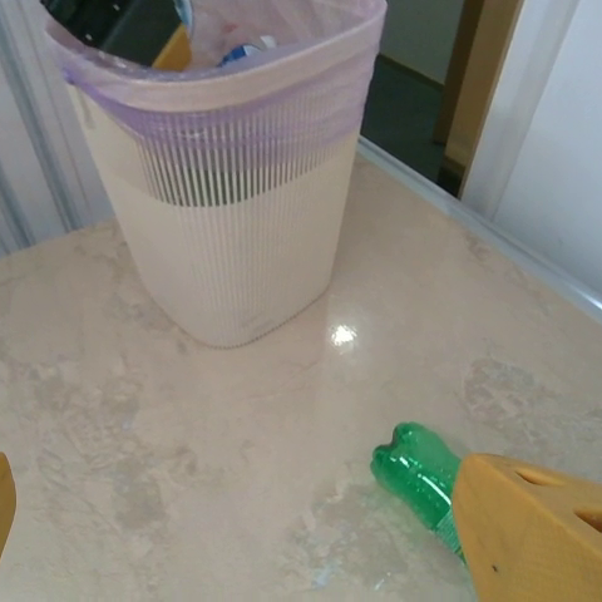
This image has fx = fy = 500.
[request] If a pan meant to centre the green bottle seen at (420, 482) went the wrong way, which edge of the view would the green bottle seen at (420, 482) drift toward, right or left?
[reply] right
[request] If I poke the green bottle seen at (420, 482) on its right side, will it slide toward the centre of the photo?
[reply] yes
